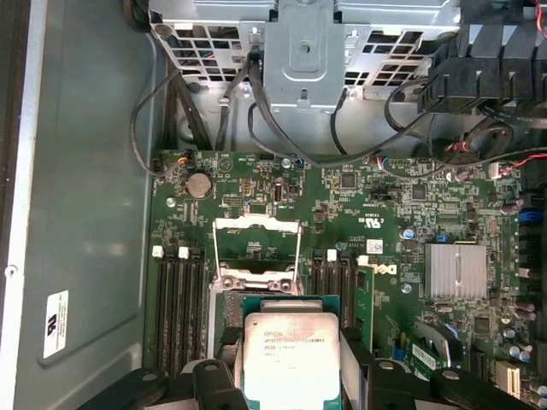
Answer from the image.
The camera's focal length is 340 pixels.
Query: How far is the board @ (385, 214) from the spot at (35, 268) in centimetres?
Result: 23.7
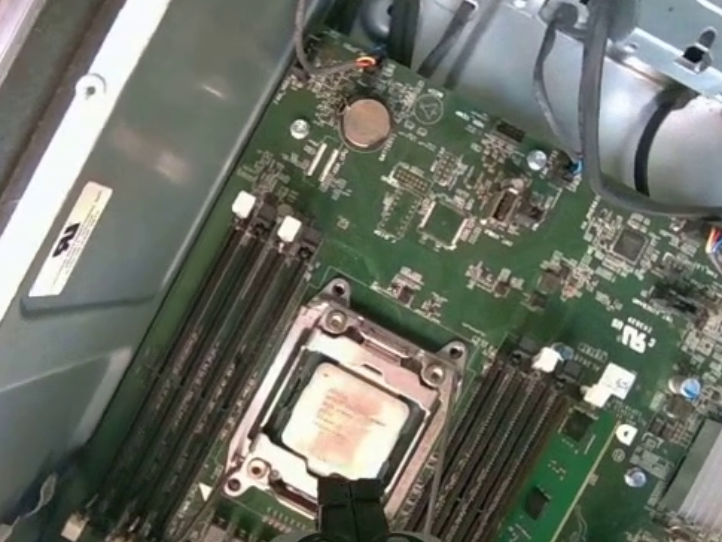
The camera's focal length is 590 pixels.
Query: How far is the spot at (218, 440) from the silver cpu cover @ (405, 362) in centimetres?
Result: 8.6
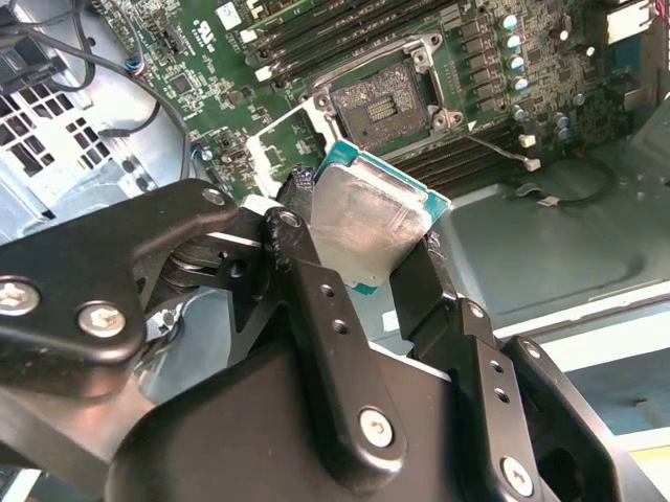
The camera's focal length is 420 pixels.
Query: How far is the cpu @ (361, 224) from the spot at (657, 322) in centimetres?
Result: 17.1
